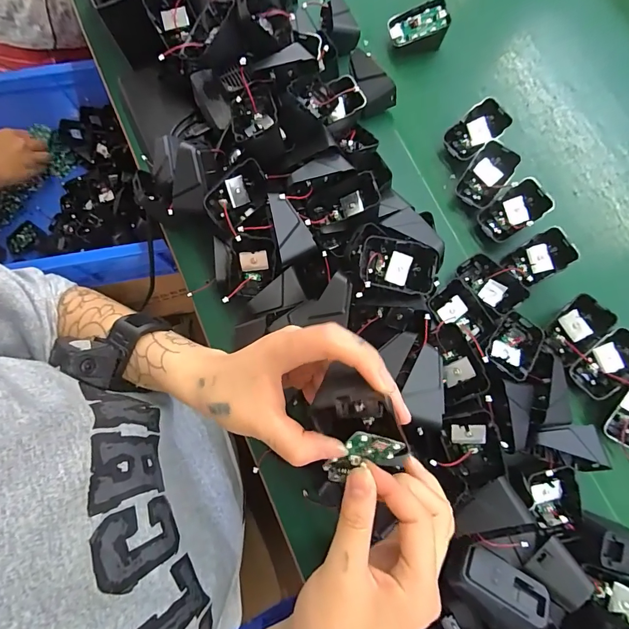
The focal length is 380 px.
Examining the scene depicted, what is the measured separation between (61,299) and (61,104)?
66.1 centimetres

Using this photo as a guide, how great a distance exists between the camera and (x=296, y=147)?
38.4cm

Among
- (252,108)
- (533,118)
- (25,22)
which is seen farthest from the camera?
(25,22)

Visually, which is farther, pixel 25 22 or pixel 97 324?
pixel 25 22

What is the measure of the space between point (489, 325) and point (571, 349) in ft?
0.282

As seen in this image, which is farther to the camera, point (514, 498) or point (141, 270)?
point (141, 270)

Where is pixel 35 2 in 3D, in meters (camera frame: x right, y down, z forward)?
(-0.520, -0.581, 0.707)

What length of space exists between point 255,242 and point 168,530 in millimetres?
250

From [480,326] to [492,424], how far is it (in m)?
0.107

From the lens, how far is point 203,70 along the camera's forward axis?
0.409m

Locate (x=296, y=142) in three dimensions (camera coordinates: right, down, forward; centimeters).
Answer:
(-1.9, -17.4, 38.4)

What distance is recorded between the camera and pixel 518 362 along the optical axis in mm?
377

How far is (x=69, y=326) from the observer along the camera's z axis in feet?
1.068

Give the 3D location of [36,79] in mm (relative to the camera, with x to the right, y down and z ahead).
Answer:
(-518, -439, 707)

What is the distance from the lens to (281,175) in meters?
0.384

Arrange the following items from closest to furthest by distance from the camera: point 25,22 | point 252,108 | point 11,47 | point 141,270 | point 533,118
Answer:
1. point 252,108
2. point 533,118
3. point 141,270
4. point 25,22
5. point 11,47

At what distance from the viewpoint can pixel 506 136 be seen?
1.527ft

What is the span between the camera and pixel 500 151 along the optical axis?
41.6 cm

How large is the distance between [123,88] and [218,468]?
17.85 inches

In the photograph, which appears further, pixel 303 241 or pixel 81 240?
pixel 81 240

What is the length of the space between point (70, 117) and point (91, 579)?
0.910m

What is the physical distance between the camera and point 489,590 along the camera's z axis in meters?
0.284

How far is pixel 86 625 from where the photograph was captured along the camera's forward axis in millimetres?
180
